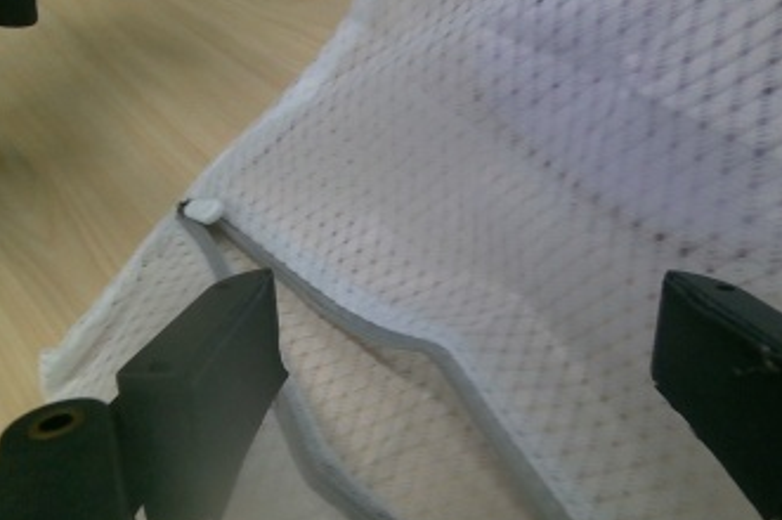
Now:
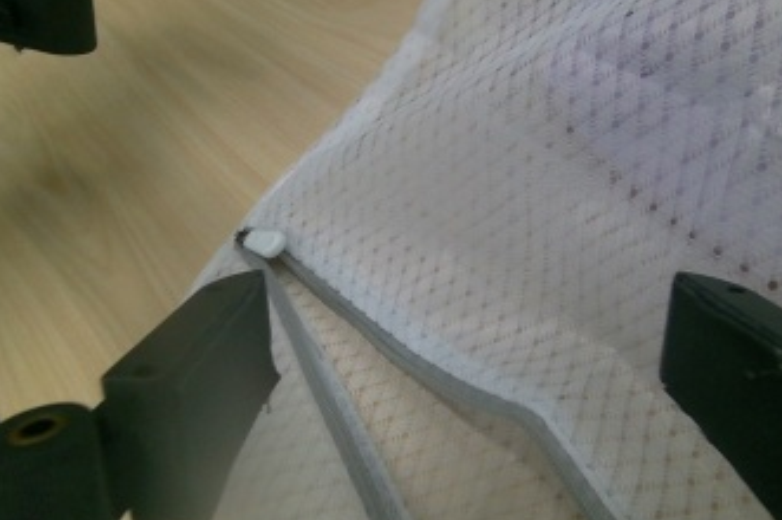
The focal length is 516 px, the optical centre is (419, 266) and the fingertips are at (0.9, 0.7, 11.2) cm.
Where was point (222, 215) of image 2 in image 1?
[166, 189]
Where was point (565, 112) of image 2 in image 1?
[472, 82]
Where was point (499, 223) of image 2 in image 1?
[419, 186]
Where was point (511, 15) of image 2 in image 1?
[435, 4]
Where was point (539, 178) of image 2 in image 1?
[452, 143]
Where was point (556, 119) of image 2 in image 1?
[465, 89]
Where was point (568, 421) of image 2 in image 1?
[474, 356]
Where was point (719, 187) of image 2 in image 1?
[615, 152]
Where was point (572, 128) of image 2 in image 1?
[479, 97]
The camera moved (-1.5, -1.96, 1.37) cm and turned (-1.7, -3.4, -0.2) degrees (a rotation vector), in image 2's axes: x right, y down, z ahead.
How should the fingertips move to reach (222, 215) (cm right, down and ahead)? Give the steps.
Same point in image 1: (166, 189)
Lens distortion: small
With the camera's turn undone = (166, 189) rotated by (1.7, 3.4, 0.2) degrees = (202, 175)
Shift in y = 175 - 215 = -40 px
Pixels from centre = 175 - 266 = -91 px
Depth = (focal length * move down - pixels from centre * move ahead) / shift = (516 * (-1.96) - (-91) * 1.37) / (-40) = (-1011.36 - (-124.67)) / (-40) = -886.69 / (-40) = 22.2 cm
Right of the camera = (x - centre x) * depth / focal length = (222 - 419) * 22.2 / 516 = -8.5 cm
Down from the camera = (y - centre y) * depth / focal length = (215 - 266) * 22.2 / 516 = -2.2 cm
Offset = (right, down, depth) - fingertips = (-8.5, -2.2, 22.2) - (0.9, 0.7, 11.2) = (-9.4, -2.9, 11.0) cm
If I closed now, would that point be between the fingertips? no
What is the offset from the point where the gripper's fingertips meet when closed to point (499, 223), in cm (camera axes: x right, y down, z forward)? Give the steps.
Same point in image 1: (419, 186)
Lens distortion: small
With the camera's turn undone = (419, 186) rotated by (1.7, 3.4, 0.2) degrees = (450, 170)
Shift in y = 170 - 223 = -53 px
Pixels from centre = 170 - 266 = -96 px
Depth = (focal length * move down - pixels from centre * move ahead) / shift = (516 * (-1.96) - (-96) * 1.37) / (-53) = (-1011.36 - (-131.52)) / (-53) = -879.84 / (-53) = 16.6 cm
Right of the camera = (x - centre x) * depth / focal length = (499 - 419) * 16.6 / 516 = 2.6 cm
Down from the camera = (y - centre y) * depth / focal length = (223 - 266) * 16.6 / 516 = -1.4 cm
Offset = (right, down, depth) - fingertips = (2.6, -1.4, 16.6) - (0.9, 0.7, 11.2) = (1.7, -2.1, 5.4) cm
If I closed now, would that point be between the fingertips? no
